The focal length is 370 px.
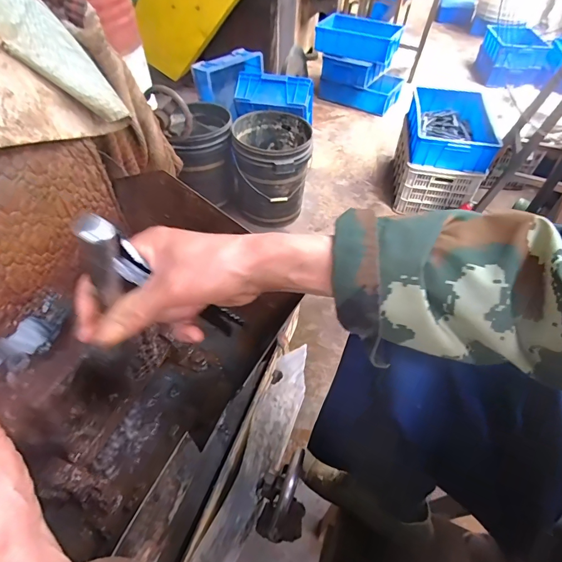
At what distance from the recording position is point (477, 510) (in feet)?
1.290

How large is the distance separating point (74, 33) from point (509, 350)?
0.611m

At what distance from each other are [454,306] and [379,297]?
2.24 inches

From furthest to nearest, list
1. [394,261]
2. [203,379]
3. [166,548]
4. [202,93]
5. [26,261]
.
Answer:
[202,93]
[203,379]
[26,261]
[166,548]
[394,261]

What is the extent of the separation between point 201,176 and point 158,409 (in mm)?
1476

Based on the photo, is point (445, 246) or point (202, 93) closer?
point (445, 246)

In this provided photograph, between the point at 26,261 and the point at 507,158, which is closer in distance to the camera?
the point at 26,261

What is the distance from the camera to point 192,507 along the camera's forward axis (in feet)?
1.234

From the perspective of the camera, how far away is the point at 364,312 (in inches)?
11.16

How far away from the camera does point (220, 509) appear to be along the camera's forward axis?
1.321 ft

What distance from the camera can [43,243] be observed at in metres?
0.450

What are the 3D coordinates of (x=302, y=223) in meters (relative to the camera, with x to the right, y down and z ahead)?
(0.117, -0.305, 1.964)

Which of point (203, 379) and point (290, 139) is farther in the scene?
point (290, 139)

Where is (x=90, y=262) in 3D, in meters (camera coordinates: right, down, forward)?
(-0.274, -0.026, 0.531)

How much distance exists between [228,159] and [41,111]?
136.6cm

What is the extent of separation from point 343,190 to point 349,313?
6.548ft

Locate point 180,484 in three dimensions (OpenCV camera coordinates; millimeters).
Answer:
(-93, 190, 342)

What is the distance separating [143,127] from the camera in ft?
1.990

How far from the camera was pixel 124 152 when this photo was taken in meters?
0.596

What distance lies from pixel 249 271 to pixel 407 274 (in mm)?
118

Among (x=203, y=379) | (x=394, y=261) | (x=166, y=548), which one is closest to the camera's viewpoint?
(x=394, y=261)

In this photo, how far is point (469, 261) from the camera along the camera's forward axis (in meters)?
0.277

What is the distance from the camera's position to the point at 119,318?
267mm
